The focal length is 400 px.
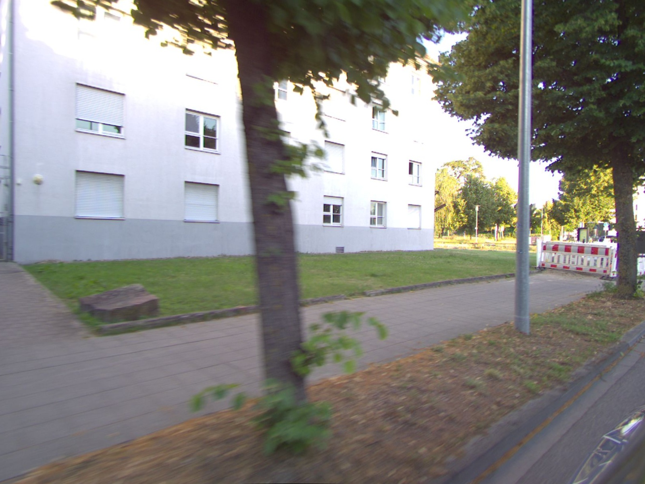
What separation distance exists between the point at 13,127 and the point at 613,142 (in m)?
15.5

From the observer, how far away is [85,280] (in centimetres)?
844

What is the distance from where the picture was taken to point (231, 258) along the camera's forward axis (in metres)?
14.2

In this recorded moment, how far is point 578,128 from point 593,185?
38.5 meters

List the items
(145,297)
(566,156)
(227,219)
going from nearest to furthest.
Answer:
1. (145,297)
2. (566,156)
3. (227,219)

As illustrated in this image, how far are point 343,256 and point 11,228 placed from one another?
39.5 feet

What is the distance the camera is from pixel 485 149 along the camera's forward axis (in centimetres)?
974

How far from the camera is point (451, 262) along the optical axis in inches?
651

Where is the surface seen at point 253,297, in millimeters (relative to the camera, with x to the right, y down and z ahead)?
(-1274, 983, 7283)

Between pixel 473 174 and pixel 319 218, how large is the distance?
4723 cm

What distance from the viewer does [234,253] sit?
16547 millimetres

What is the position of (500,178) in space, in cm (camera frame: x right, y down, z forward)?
(2997, -1027, 7004)

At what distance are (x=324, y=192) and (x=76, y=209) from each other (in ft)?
37.1

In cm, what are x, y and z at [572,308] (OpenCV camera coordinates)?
(483, 124, 815)

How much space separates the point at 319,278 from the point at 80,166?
866cm

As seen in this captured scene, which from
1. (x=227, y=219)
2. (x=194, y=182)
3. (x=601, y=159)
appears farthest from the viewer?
(x=227, y=219)

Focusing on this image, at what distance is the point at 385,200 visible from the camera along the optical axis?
2392 centimetres

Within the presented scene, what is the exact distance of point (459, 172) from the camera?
68.6 meters

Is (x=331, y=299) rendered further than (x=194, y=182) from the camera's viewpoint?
No

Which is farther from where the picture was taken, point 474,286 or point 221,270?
point 221,270

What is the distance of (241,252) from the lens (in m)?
16.8

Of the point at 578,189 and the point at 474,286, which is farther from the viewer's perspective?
the point at 578,189

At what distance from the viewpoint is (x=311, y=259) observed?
49.7 ft
